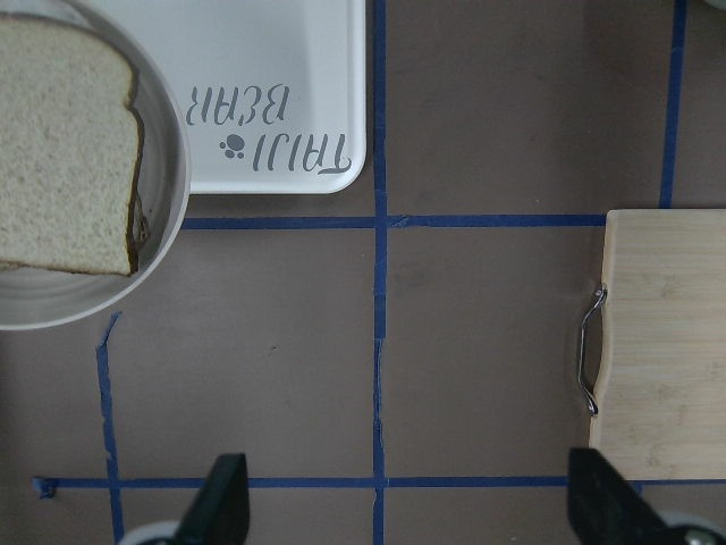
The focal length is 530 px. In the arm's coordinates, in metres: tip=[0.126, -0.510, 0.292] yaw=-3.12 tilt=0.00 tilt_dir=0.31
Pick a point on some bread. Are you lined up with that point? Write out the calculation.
Bread: at (72, 130)
Where the gripper would land: (381, 301)
Error right in the image: about -0.152 m
Error up in the image: about 0.120 m
Image right, in the arm's axes = (cos(yaw), sin(yaw)) = (cos(-3.12), sin(-3.12)) = (-1.000, -0.022)
Image up, in the arm's axes = (-sin(yaw), cos(yaw)) = (0.022, -1.000)
Move = error right * image right + error up * image up = -0.152 * (-1.000, -0.022) + 0.120 * (0.022, -1.000) = (0.155, -0.117) m
Goal = tip + move = (0.126, -0.510) + (0.155, -0.117) = (0.281, -0.627) m
Distance to move = sqrt(0.155^2 + (-0.117)^2) = 0.194 m
Lined up (within 0.02 m)? 0.194 >= 0.02, so no
